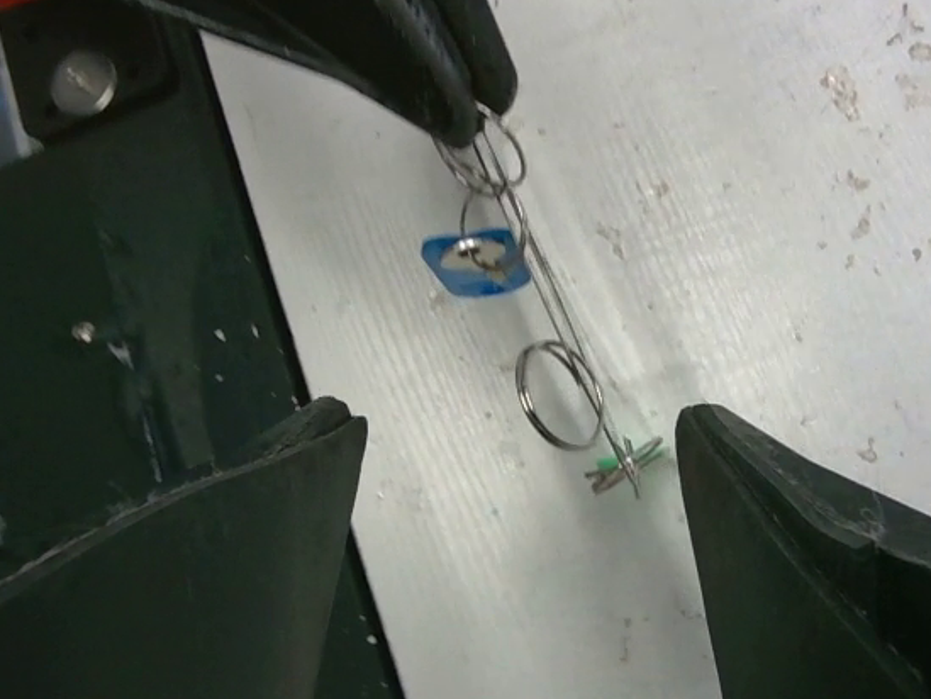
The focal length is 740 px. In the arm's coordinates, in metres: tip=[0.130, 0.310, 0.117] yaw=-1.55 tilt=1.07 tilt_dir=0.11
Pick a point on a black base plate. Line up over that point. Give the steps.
Black base plate: pixel (72, 346)
Where the gripper would land: (573, 440)
Offset right in the image ~ -0.203 m
Offset up in the image ~ 0.038 m
Image right, in the arm's axes = (cos(yaw), sin(yaw)) = (cos(-1.55), sin(-1.55)) = (0.021, -1.000)
Image up, in the arm's axes = (-sin(yaw), cos(yaw)) = (1.000, 0.021)
Move = offset right * image right + offset up * image up = -0.203 * (0.021, -1.000) + 0.038 * (1.000, 0.021) = (0.034, 0.204) m
Goal = tip + move = (0.130, 0.310) + (0.034, 0.204) = (0.164, 0.514) m
Distance to move = sqrt(0.034**2 + 0.204**2) = 0.207 m
Already lined up (within 0.02 m)? 0.207 >= 0.02, so no
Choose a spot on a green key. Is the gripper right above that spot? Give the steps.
Green key: pixel (611, 469)
Where the gripper would land: (573, 440)
Offset right in the image ~ 0.013 m
Offset up in the image ~ -0.010 m
Image right, in the arm's axes = (cos(yaw), sin(yaw)) = (cos(-1.55), sin(-1.55)) = (0.021, -1.000)
Image up, in the arm's axes = (-sin(yaw), cos(yaw)) = (1.000, 0.021)
Move = offset right * image right + offset up * image up = 0.013 * (0.021, -1.000) + (-0.010) * (1.000, 0.021) = (-0.010, -0.013) m
Goal = tip + move = (0.130, 0.310) + (-0.010, -0.013) = (0.120, 0.297) m
Distance to move = sqrt((-0.010)**2 + (-0.013)**2) = 0.016 m
Lined up (within 0.02 m)? 0.016 < 0.02, so yes
